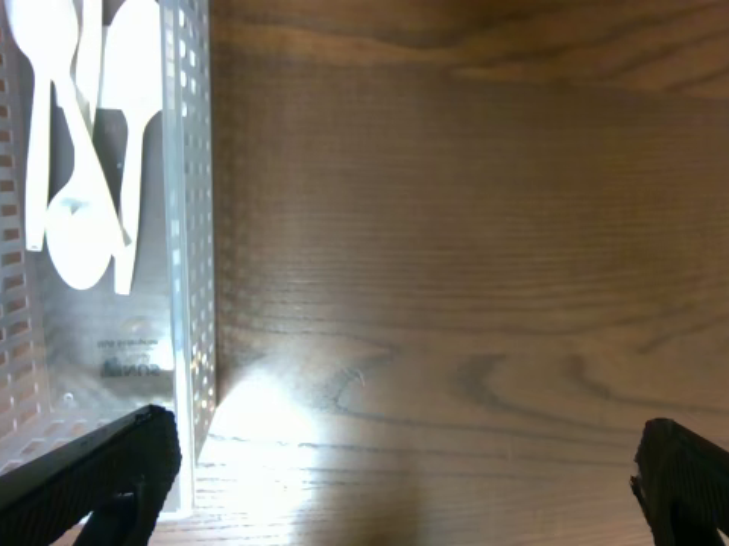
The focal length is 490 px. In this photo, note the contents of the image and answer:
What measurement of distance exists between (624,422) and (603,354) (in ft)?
0.189

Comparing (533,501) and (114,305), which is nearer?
(114,305)

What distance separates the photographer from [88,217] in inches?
11.81

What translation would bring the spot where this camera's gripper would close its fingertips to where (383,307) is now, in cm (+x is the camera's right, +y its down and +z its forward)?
(0.6, -1.2, 23.1)

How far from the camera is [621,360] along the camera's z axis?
33.8 centimetres

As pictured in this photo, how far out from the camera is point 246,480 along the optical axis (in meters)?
0.346

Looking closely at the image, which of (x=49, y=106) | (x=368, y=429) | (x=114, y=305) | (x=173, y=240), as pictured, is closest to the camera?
(x=173, y=240)

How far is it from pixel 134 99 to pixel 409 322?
0.695 feet

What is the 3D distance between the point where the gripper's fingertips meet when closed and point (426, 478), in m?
0.282

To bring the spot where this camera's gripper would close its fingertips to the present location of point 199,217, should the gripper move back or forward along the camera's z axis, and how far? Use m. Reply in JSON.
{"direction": "forward", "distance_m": 0.178}

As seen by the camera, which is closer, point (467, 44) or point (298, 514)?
point (467, 44)

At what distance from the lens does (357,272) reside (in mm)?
321

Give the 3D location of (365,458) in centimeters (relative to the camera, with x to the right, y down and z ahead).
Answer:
(0.1, 13.0, 34.6)

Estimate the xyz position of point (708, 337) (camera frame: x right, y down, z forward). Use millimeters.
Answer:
(250, 47, 337)

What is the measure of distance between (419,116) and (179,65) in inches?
5.54

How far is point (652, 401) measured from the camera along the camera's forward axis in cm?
34.5

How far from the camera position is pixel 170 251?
0.221m

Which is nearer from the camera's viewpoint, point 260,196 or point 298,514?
point 260,196

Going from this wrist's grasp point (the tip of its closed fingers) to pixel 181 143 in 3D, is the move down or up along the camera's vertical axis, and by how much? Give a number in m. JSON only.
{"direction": "up", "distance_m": 0.090}

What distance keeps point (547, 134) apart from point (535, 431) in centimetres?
20.8

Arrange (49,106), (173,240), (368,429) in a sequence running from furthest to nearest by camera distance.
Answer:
(368,429) → (49,106) → (173,240)

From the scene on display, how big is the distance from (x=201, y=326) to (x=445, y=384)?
6.44 inches

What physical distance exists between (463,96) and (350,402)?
21.4 centimetres

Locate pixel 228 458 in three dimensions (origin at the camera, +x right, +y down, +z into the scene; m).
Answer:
(-0.091, 0.126, 0.343)

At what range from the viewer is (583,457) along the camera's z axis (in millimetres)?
351

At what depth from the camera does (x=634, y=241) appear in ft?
1.057

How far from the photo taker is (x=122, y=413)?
0.331 metres
